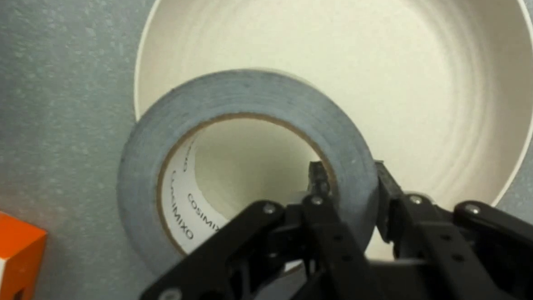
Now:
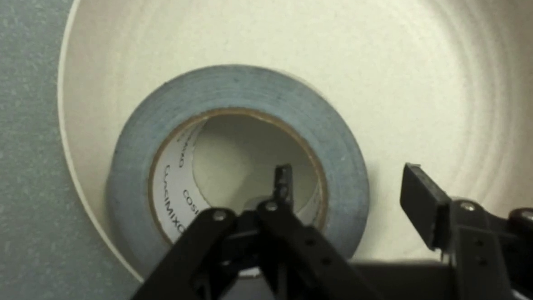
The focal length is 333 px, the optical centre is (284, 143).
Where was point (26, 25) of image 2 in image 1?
[102, 85]
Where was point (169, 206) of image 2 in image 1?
moved
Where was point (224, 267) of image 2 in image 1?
on the gripper
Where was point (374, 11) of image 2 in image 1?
[365, 16]
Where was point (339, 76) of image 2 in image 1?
[348, 72]
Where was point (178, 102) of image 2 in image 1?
moved
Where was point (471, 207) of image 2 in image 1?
on the gripper
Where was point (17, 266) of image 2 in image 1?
[131, 266]
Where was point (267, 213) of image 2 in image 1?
on the gripper
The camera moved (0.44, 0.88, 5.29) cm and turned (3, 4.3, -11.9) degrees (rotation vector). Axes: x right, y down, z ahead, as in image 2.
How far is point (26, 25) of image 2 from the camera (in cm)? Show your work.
In image 1: (102, 85)
Lens distortion: small
With the camera's turn undone = (102, 85) rotated by (-3, -4.3, 11.9) degrees = (85, 61)
Parallax in x = 85 - 26 = 59 px
Pixels from centre = 85 - 284 = -199 px
Depth = (focal length · move right - pixels from centre · move ahead) / parallax = (333 · 0.44 - (-199) · 5.29) / 59 = (146.52 - (-1052.71)) / 59 = 1199.23 / 59 = 20.3 cm
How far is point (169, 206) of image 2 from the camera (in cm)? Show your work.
In image 1: it moved, so can't triangulate
Depth ≈ 17.3 cm
